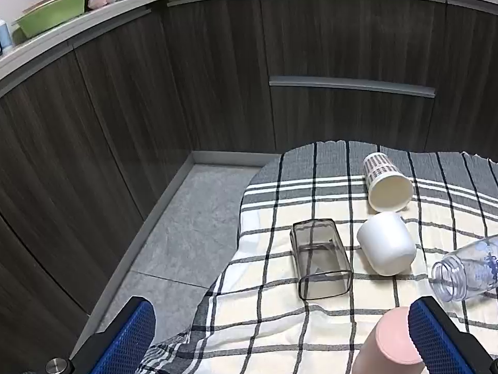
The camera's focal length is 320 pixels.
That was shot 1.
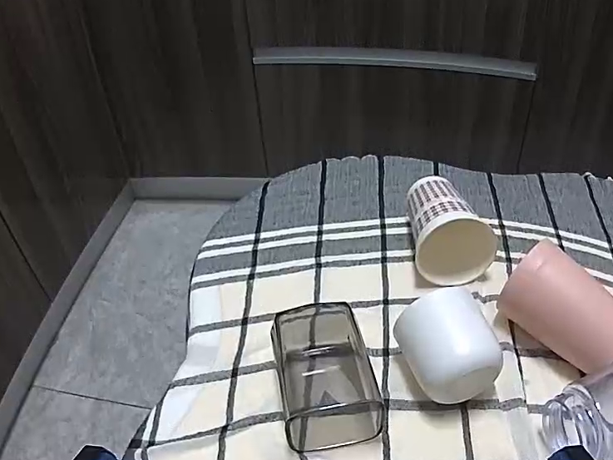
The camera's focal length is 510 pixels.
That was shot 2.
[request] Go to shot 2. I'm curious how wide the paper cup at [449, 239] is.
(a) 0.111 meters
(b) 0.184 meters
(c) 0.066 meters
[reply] c
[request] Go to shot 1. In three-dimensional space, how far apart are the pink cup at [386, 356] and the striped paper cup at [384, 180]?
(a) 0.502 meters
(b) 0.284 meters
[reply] b
